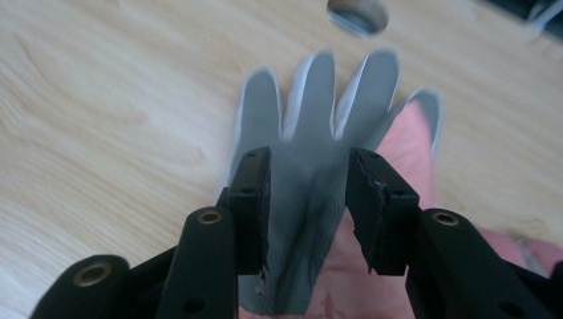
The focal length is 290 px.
Is the spot at (424, 47) further away from the camera than the spot at (511, 210)? Answer in JSON.

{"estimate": true}

In three-dimensional space, how far apart are the spot at (375, 208) and the spot at (254, 176) in inches? Answer in JSON.

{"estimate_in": 1.4}

distance from camera to the spot at (480, 37) in inches? Answer in JSON.

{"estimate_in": 9.4}

Next, the distance between the spot at (424, 47) and the spot at (480, 37). Answer in inches. Answer in JSON.

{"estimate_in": 2.2}

What's the z-distance of the spot at (306, 145) from the camera in inches? Answer in JSON.

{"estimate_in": 5.7}

Distance between the spot at (363, 67) and the spot at (306, 145) please
Answer in inches. Answer in JSON.

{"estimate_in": 2.5}

Where along the depth axis is the spot at (254, 176), counting from the camera in inches? Answer in JSON.

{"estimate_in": 3.3}

